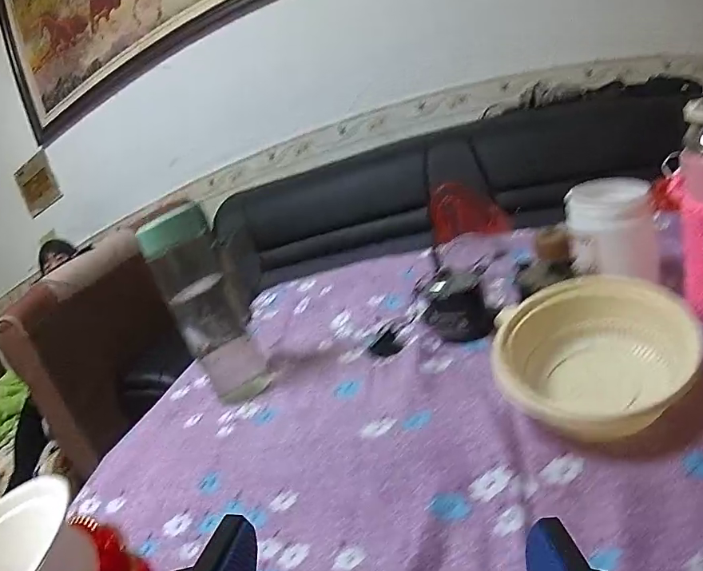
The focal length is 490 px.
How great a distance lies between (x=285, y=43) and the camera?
168.1cm

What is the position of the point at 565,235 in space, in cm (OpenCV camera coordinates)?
(18.1, -4.9, 39.4)

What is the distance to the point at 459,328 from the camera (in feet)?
1.486

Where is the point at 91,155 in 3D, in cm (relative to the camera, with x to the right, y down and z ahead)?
(-122.5, -67.8, 206.0)

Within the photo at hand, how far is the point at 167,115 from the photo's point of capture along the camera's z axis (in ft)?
6.241

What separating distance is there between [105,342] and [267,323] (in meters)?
0.975

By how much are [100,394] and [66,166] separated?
1.380 m

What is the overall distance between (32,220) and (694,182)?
286.1 cm

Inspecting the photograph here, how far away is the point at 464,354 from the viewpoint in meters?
0.437

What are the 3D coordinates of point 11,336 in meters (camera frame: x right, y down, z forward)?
(-0.975, 0.086, 1.161)

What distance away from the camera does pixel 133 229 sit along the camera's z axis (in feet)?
5.499

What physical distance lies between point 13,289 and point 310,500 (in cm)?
305.3

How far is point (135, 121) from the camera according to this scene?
194.4 cm

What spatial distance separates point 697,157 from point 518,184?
1145 mm

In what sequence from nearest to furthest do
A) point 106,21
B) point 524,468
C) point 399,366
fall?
point 524,468 < point 399,366 < point 106,21

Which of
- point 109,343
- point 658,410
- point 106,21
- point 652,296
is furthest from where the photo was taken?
point 106,21

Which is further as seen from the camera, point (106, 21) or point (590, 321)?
point (106, 21)

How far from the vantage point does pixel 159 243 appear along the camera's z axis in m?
0.455

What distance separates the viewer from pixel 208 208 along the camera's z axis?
2.034 m

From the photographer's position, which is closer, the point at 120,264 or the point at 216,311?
the point at 216,311

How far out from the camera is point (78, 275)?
1355 mm

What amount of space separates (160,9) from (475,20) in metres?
1.220

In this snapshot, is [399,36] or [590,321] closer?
[590,321]
